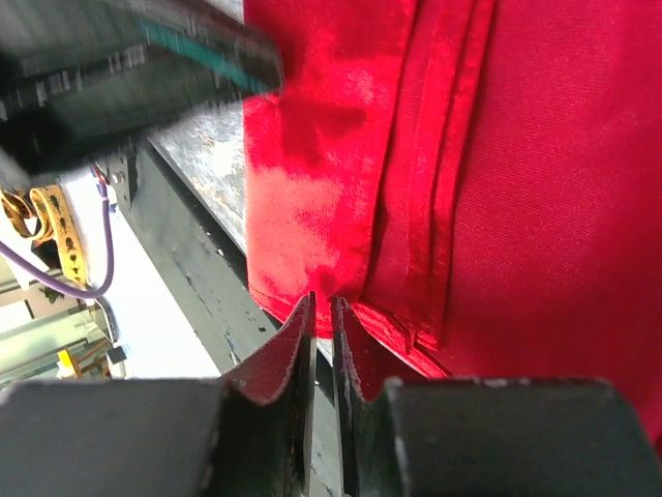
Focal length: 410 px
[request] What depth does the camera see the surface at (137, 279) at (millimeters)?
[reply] 450 millimeters
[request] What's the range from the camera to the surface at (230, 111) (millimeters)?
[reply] 196 millimeters
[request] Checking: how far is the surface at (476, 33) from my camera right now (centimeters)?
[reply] 9.3 centimeters
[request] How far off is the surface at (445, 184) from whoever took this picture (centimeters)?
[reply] 10.9 centimeters
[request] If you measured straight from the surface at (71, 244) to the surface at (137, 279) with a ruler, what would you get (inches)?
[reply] 13.4 inches
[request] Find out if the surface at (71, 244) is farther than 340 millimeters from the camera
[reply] yes
